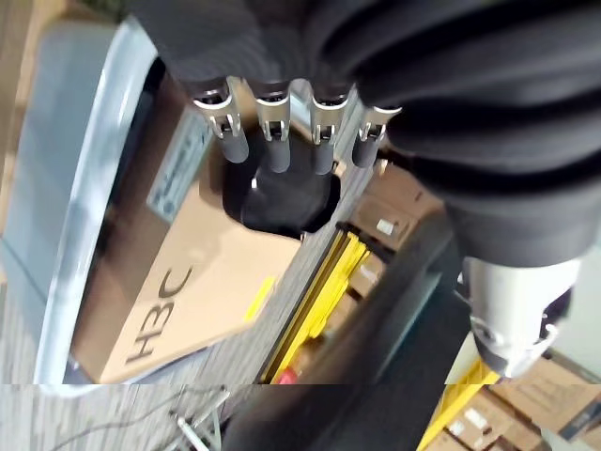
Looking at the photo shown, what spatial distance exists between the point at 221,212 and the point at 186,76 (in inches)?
11.43

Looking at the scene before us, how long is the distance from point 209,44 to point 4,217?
0.68 meters

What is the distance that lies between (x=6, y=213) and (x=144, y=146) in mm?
395

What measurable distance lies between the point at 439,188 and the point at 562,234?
0.03 metres

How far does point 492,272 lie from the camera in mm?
79

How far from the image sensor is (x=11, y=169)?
19.39 inches

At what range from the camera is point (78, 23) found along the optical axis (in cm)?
39.8

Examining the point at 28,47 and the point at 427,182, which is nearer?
the point at 427,182

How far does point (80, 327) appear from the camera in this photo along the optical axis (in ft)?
1.26

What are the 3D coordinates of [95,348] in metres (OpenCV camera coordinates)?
(-0.270, 0.136, 0.376)

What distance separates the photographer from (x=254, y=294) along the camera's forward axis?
0.57m

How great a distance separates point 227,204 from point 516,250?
0.32 metres

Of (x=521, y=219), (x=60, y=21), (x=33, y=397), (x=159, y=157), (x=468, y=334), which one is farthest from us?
(x=33, y=397)

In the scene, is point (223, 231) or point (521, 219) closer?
point (521, 219)

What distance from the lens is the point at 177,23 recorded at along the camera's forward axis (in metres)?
0.07

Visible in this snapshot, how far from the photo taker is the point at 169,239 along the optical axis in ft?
1.08

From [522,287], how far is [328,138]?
11.2cm

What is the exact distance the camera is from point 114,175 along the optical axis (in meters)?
0.31

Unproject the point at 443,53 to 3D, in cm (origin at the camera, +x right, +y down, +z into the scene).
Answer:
(2.2, -3.1, 4.7)

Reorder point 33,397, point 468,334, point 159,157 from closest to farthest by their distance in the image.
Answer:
point 468,334
point 159,157
point 33,397

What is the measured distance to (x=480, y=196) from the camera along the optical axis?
6.2 cm

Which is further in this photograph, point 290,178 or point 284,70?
point 290,178

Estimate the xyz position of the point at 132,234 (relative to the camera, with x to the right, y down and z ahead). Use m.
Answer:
(-0.202, -0.009, 0.342)
